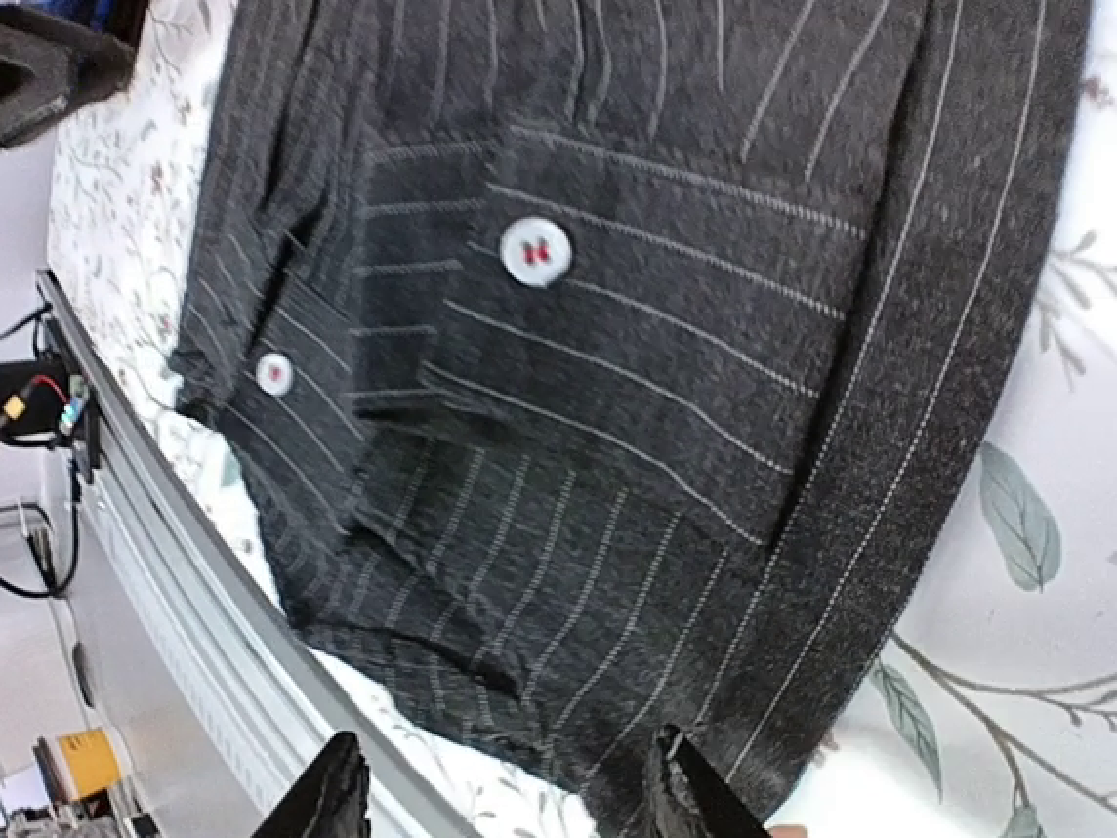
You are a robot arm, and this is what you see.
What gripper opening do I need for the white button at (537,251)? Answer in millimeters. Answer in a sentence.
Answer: I'd estimate 12 mm.
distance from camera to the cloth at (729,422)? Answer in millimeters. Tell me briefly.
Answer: Close to 93 mm.
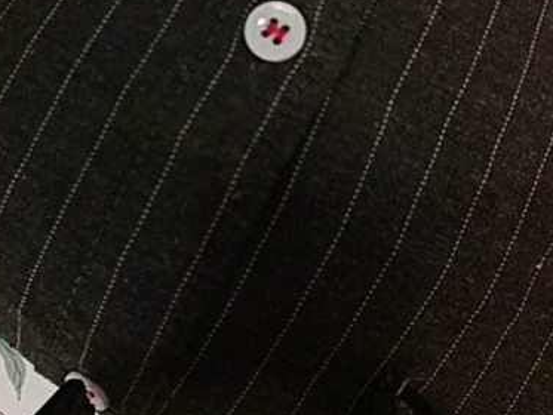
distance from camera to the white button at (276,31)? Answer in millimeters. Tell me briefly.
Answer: Close to 93 mm.
